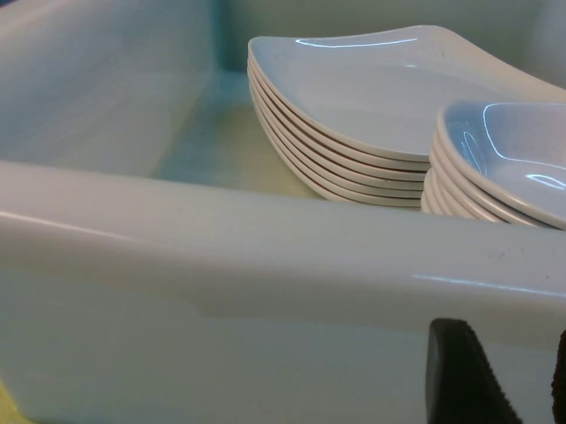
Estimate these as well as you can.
1. Tell me the distance between the camera and the spot at (154, 354). I need it in mm. Answer in a sentence.
The spot at (154, 354) sits 180 mm from the camera.
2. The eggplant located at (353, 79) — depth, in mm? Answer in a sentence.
I can't find the eggplant in this picture.
3. Guess how far the white tub located at (295, 247) is from the lens. I need it in mm. Answer in a sentence.
From the viewpoint of this photo, the white tub located at (295, 247) is 125 mm away.
4. What's the range from the camera to the spot at (428, 247), in mm? Answer in a sentence.
From where the picture was taken, the spot at (428, 247) is about 126 mm away.
